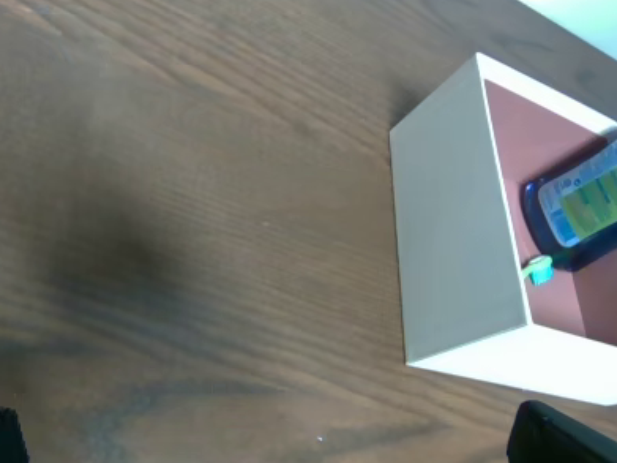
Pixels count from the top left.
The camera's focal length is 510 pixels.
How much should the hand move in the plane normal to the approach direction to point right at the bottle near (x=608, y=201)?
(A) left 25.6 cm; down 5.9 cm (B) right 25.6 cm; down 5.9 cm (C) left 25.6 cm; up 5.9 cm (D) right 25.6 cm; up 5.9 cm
(B) right 25.6 cm; down 5.9 cm
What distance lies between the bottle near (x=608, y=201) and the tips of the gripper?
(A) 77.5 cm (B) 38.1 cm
(B) 38.1 cm
